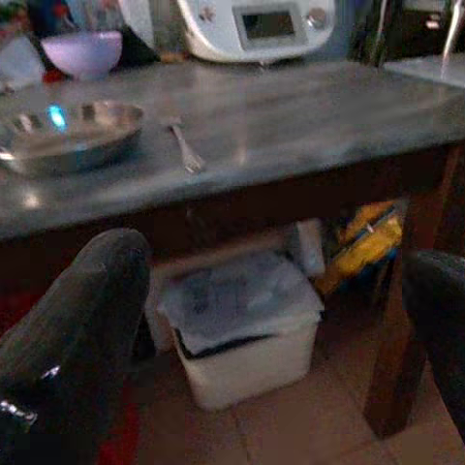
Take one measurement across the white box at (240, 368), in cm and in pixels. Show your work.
Actual size ~ 29.8 cm
Endpoints: (186, 372), (310, 363)
Apparent size = sqrt((310 - 186)**2 + (372 - 363)**2) = 124 px
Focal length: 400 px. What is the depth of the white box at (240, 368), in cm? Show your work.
Depth = focal length * actual size / apparent size = 400 * 29.8 / 124 = 96.1 cm
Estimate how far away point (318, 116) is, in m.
0.465
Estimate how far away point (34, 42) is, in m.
0.724
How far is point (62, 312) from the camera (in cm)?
6.5
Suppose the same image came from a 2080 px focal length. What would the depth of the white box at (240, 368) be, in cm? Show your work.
Depth = focal length * actual size / apparent size = 2080 * 29.8 / 124 = 499.9 cm
